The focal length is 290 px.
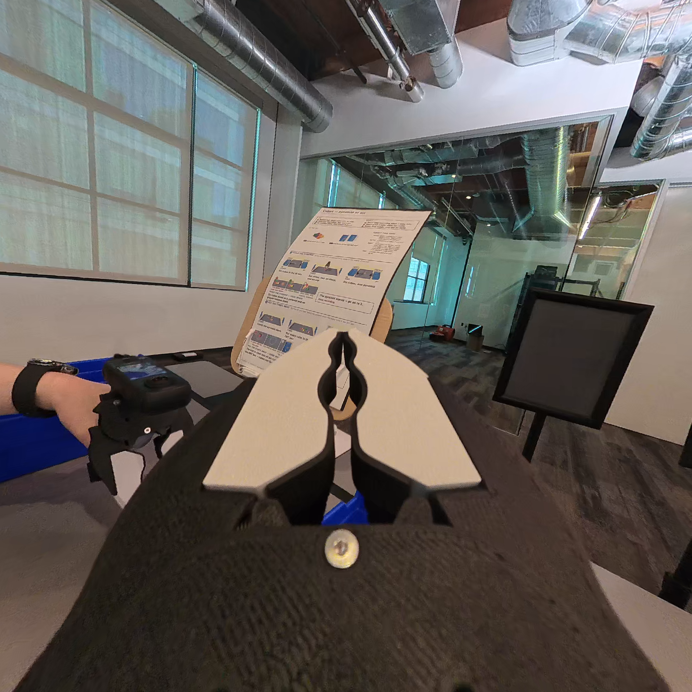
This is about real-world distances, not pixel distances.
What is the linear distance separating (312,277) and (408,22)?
2420mm

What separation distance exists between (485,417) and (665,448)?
65.53 inches

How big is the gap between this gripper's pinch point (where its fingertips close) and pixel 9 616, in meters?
0.43

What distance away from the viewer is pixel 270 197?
141.79 inches

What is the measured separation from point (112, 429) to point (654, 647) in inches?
25.42

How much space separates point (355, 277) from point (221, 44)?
2896 millimetres

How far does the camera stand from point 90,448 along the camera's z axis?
28.2cm

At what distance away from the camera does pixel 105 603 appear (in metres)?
0.05

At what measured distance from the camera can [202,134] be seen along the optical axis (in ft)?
9.54

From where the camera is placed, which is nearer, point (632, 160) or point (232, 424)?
point (232, 424)

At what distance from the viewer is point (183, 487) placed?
6.4 centimetres

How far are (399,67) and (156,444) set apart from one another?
3043mm

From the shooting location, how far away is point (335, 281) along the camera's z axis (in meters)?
0.57

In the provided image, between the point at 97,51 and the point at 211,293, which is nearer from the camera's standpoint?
the point at 97,51

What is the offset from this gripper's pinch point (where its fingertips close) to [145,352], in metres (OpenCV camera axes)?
(-1.988, 0.069, 2.734)

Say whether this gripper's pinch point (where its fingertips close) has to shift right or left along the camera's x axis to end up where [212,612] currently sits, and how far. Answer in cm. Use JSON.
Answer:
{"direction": "left", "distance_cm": 1.9}

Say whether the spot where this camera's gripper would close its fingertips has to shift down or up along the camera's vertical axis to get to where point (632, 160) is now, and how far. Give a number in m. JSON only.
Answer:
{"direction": "up", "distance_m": 1.738}

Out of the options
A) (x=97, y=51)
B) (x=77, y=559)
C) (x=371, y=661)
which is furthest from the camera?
(x=97, y=51)

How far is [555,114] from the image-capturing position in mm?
2075

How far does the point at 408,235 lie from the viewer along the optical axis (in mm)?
552

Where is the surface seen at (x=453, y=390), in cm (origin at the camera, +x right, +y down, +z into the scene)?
(128.7, 53.5, 346.1)

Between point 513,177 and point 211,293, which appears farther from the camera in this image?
point 513,177

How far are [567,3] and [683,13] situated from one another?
580 mm

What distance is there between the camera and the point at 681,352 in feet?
9.07

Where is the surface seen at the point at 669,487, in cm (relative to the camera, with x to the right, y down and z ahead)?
(226.9, 99.1, 203.9)

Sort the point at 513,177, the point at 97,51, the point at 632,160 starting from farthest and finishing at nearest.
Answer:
the point at 513,177
the point at 632,160
the point at 97,51

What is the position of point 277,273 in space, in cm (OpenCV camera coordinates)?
(-15.2, -16.1, 64.4)
